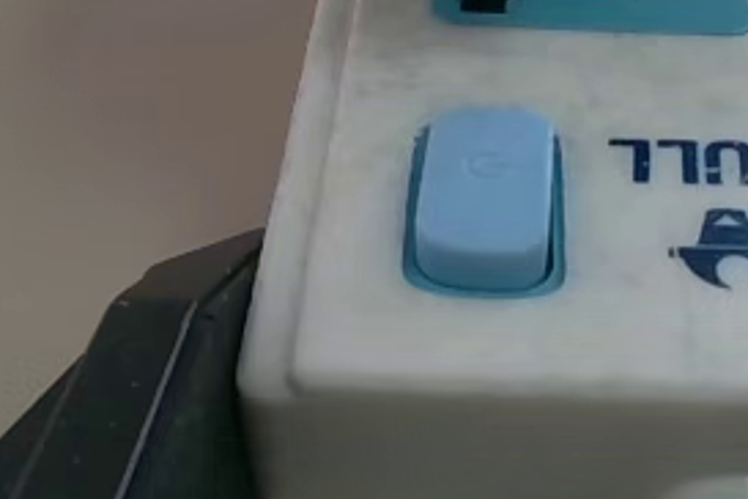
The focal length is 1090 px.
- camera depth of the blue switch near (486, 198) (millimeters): 87
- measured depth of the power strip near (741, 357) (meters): 0.081
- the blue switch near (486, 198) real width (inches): 0.5
